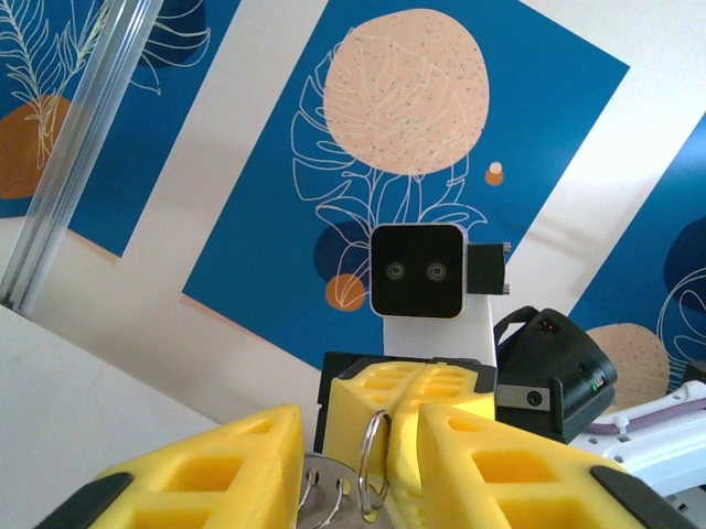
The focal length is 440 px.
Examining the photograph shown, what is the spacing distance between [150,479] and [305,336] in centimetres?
63.7

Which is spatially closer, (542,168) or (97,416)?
(97,416)

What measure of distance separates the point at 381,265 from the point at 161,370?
63.8 centimetres

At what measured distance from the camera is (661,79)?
60.3 cm

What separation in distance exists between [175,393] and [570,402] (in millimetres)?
653

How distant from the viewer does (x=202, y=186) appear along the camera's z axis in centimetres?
66.4

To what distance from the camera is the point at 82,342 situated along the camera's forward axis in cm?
71.3

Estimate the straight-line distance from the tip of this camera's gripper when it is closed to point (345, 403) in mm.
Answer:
33

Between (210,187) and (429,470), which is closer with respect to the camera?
(429,470)

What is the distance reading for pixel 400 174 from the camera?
0.644m

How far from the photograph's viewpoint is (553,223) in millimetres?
641

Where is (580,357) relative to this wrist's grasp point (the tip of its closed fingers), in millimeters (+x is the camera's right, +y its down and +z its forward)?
(123, 17, 143)

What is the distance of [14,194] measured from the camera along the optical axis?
0.609 metres

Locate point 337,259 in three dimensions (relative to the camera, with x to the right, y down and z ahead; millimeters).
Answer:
(-26, -7, 670)

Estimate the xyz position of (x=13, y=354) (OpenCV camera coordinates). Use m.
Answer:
(-0.450, 0.120, 0.568)

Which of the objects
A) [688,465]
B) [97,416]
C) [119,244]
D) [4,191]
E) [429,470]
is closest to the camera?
[429,470]

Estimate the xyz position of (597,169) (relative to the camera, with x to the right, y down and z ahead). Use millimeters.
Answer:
(354, -138, 626)

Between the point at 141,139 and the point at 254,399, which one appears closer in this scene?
the point at 141,139

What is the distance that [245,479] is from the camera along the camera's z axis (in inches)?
2.47

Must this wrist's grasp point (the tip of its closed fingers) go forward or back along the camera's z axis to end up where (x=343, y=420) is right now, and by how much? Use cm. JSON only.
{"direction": "forward", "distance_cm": 3.0}

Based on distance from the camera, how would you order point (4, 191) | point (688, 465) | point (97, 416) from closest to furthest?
1. point (688, 465)
2. point (97, 416)
3. point (4, 191)

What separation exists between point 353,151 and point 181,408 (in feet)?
1.506

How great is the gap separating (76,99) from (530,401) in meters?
0.709

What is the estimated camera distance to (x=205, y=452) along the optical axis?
0.235 feet

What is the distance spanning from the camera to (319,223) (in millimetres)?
663

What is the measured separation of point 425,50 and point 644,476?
56.2 centimetres

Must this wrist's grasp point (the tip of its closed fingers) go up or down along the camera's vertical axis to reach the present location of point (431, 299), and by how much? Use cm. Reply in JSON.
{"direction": "up", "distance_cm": 1.9}
